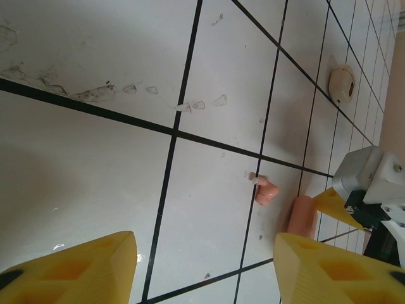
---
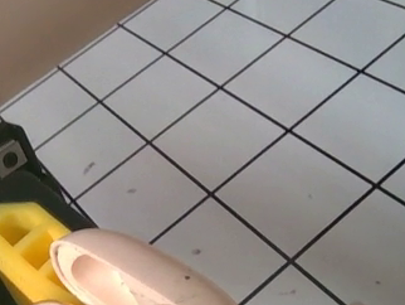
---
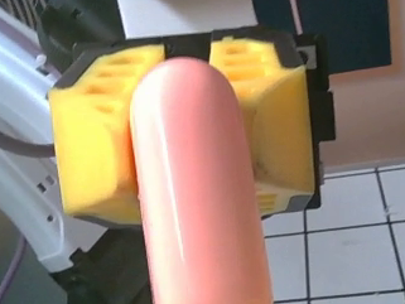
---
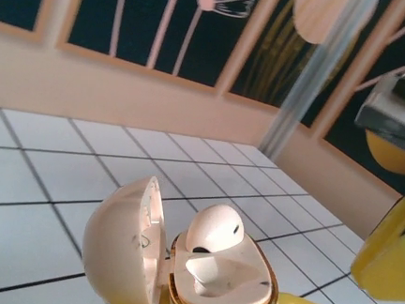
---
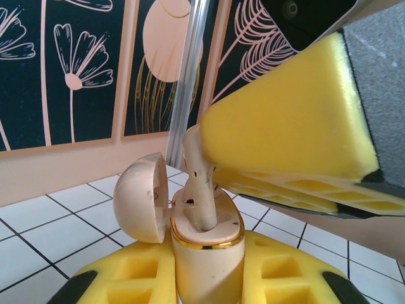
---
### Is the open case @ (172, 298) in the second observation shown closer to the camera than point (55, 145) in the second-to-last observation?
yes

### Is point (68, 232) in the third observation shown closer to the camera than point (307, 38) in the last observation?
no

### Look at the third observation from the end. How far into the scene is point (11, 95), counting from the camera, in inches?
12.8 inches

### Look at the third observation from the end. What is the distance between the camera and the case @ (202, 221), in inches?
3.3 inches

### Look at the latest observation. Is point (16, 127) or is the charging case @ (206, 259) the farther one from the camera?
point (16, 127)

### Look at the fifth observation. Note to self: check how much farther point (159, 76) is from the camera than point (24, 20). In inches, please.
12.9 inches

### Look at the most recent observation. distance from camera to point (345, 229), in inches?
26.4 inches

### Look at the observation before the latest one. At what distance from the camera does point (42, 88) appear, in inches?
21.0 inches

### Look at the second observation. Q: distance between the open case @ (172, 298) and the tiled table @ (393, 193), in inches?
14.7 inches

